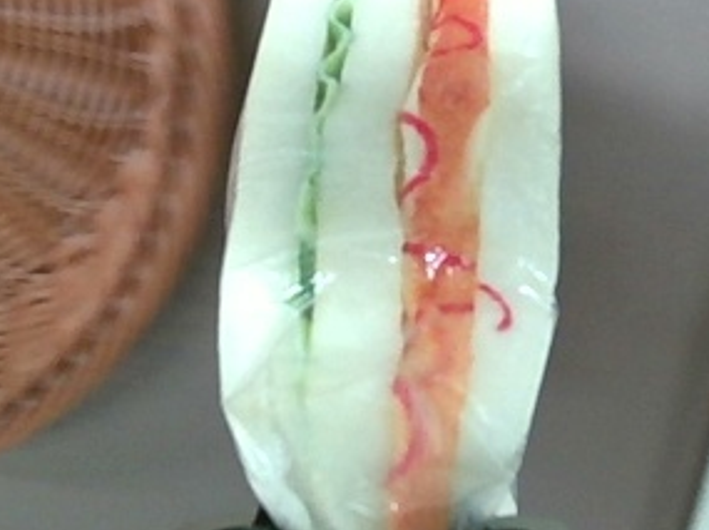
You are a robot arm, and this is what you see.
Could you tell me how far apart the surface at (665, 292) and the surface at (593, 265) really are?
Answer: 0.025 meters
What's the distance from my viewpoint to the surface at (70, 215)?
Answer: 0.320 meters
Checking: how far is the surface at (431, 344) from my camera right now?
Answer: 0.135 meters
What's the camera's distance to the surface at (21, 120)?
Answer: 0.316 meters
Looking at this photo, what's the depth of the surface at (593, 265)?
Answer: 0.312 meters
Can you measure the surface at (98, 130) to the surface at (70, 187)?
Answer: 0.022 meters
Along the viewing direction, how far away is the surface at (665, 292)?
Answer: 0.310 meters
How far away from the viewer does the surface at (70, 187) sit?
Answer: 0.319 meters
